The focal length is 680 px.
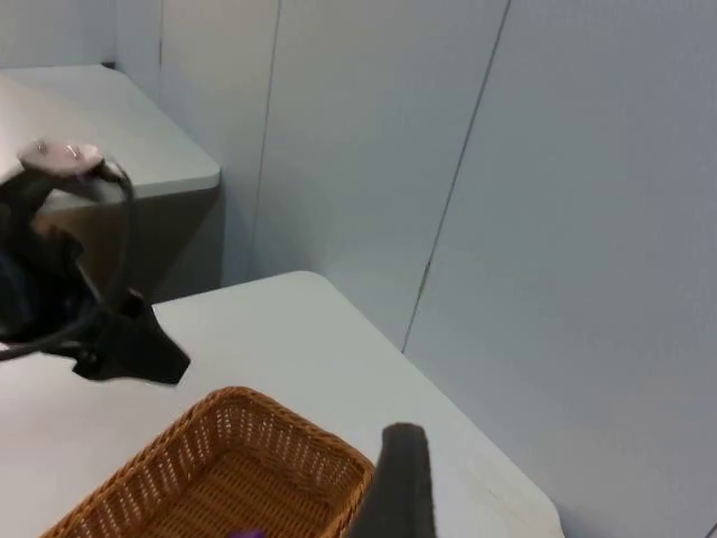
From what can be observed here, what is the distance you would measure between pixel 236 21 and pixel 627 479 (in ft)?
2.83

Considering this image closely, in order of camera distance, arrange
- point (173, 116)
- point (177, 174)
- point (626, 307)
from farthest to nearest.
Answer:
point (173, 116), point (177, 174), point (626, 307)

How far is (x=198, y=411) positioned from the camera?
0.70 meters

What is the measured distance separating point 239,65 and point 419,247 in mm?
485

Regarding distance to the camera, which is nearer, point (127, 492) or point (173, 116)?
point (127, 492)

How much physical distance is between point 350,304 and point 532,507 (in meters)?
0.39

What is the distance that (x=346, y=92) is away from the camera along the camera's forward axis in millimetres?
902

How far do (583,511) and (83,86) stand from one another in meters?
1.27

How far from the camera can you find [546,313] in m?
0.72

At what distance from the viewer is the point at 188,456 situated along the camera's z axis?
0.69 m

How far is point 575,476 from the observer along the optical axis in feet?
2.44

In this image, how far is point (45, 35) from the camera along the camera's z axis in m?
1.45

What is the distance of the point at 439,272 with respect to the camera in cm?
84.0

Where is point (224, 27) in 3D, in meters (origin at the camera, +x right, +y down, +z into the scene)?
(-0.216, -0.426, 1.122)

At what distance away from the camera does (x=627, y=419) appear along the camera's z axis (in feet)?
2.20

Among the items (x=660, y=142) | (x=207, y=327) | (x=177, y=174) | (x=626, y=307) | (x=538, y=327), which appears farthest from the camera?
(x=177, y=174)

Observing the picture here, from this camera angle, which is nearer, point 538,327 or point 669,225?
point 669,225

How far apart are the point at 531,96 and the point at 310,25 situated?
389 millimetres

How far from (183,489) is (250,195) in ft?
2.06

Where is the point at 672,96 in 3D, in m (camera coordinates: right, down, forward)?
(0.256, -0.156, 0.561)

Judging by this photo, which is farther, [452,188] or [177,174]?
[177,174]

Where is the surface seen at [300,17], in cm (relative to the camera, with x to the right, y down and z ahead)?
(-7.7, -37.3, 94.5)

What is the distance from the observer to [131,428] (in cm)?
74.0
